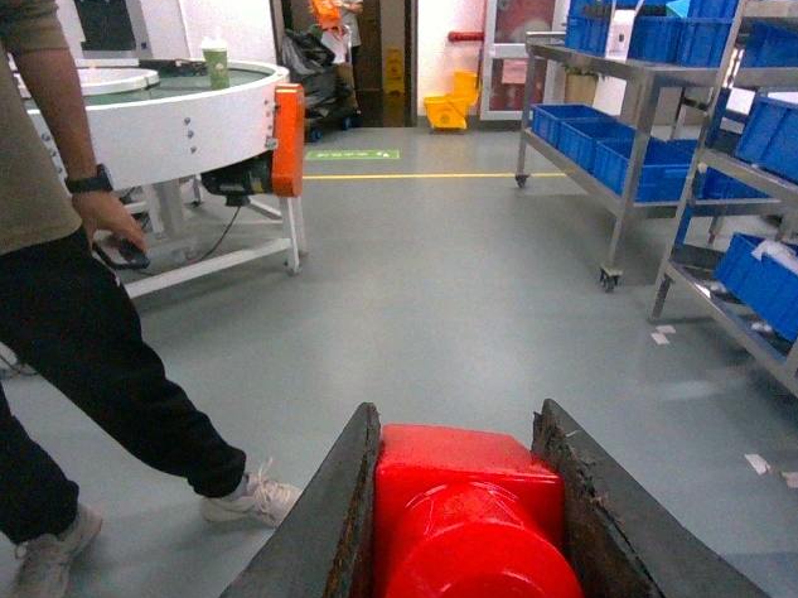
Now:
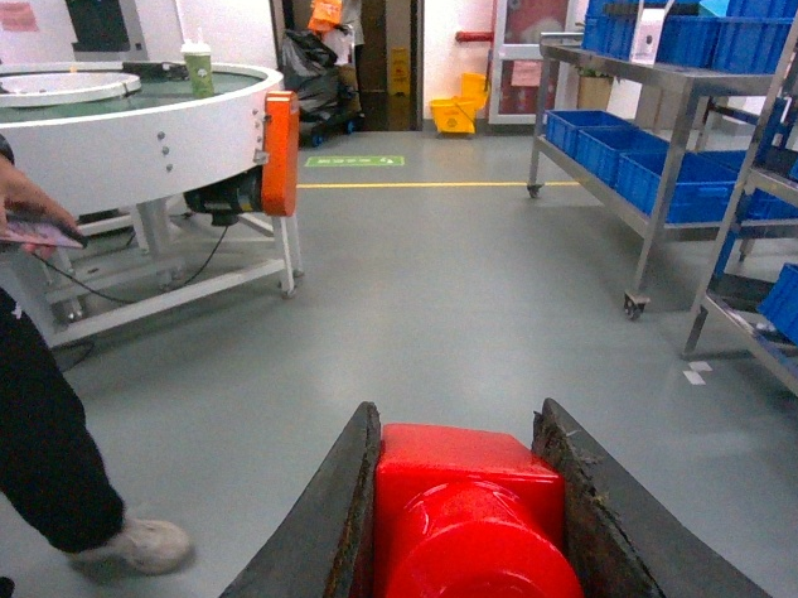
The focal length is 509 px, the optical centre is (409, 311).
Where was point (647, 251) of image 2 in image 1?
[619, 228]
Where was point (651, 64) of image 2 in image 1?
[623, 60]
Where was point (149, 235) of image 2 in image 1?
[165, 216]
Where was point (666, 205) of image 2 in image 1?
[634, 185]
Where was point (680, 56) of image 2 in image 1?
[648, 52]
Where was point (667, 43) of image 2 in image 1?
[637, 41]
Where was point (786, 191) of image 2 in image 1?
[735, 169]
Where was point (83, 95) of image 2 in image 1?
[110, 87]
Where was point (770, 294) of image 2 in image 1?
[722, 261]
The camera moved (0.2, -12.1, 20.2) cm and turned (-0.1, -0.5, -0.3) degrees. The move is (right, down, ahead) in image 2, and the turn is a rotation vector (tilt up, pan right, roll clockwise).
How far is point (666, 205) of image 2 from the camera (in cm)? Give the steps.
Same point in image 1: (634, 185)
Lens distortion: small
Without the rotation = (634, 185) rotated by (0.1, 0.5, 0.3) degrees = (640, 185)
Disparity in x = 640 − 666 = -26 px
Pixels from centre = 640 − 409 = 231 px
Depth = (focal length × move right − pixels from centre × move ahead) ÷ disparity = (509 × 0.2 − 231 × 20.2) ÷ (-26) = (101.8 − 4666.2) ÷ (-26) = -4564.4 ÷ (-26) = 175.6 cm
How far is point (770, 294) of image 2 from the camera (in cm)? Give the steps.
Same point in image 1: (722, 261)
Lens distortion: small
Without the rotation = (722, 261) rotated by (0.1, 0.5, 0.3) degrees = (728, 261)
Disparity in x = 728 − 770 = -42 px
Pixels from centre = 728 − 409 = 319 px
Depth = (focal length × move right − pixels from centre × move ahead) ÷ disparity = (509 × 0.2 − 319 × 20.2) ÷ (-42) = (101.8 − 6443.8) ÷ (-42) = -6342 ÷ (-42) = 151.0 cm
